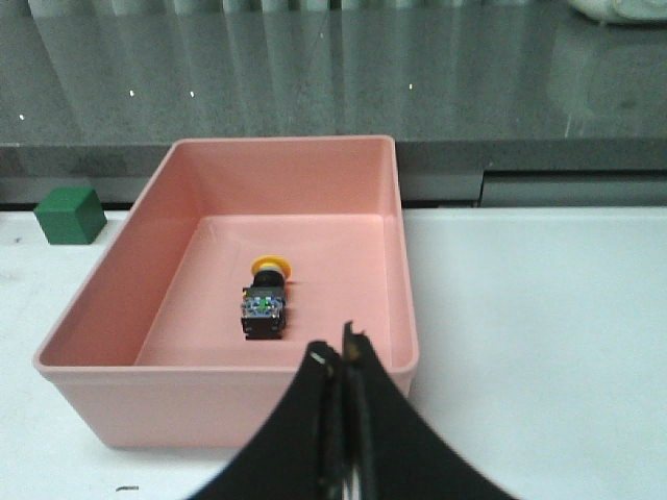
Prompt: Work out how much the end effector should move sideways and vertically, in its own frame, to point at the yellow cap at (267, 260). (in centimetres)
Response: Left 6.6 centimetres, down 12.3 centimetres.

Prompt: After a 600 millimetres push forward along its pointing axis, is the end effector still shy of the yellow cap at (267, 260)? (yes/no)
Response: No.

